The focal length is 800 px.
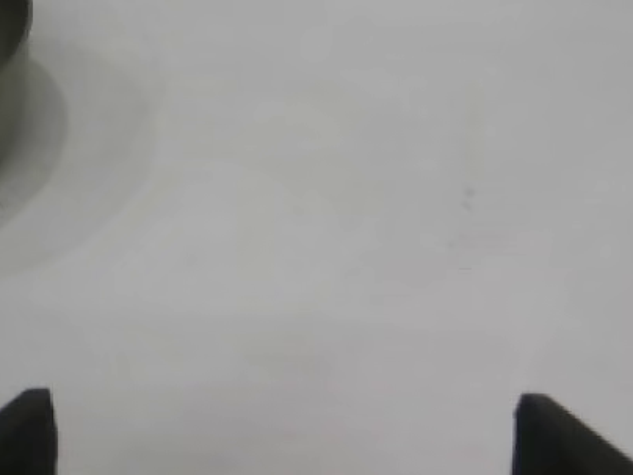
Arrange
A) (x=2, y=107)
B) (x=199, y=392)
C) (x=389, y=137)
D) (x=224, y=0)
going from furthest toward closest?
(x=224, y=0), (x=389, y=137), (x=2, y=107), (x=199, y=392)

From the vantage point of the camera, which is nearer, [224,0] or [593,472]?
[593,472]

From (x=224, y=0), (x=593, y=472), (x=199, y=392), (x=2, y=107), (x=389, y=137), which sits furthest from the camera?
(x=224, y=0)

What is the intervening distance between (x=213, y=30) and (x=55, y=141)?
0.474 feet

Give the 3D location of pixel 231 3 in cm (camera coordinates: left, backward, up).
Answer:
(6.1, -57.7, 16.8)

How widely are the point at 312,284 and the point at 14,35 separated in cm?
22.5

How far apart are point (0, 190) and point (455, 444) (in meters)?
0.282

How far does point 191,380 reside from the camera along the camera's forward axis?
0.375 m

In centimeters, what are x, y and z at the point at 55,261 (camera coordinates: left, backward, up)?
(13.7, -41.9, -1.2)

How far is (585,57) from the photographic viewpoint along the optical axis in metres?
0.549

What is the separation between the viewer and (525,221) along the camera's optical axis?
44.9cm

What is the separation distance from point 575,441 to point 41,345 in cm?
32.6

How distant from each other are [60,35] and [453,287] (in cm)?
32.1

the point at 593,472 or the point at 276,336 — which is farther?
the point at 276,336

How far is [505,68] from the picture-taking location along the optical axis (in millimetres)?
538

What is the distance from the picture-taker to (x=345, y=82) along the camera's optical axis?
0.524m

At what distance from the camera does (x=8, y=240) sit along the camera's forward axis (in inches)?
16.78

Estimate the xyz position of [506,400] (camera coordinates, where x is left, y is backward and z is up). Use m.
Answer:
(-0.088, -0.376, -0.075)

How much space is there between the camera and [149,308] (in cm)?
40.1

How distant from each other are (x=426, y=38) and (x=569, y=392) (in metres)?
0.277

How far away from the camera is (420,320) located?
0.403 metres

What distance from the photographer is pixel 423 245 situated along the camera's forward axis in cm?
43.5

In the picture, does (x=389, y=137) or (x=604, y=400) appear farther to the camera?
(x=389, y=137)
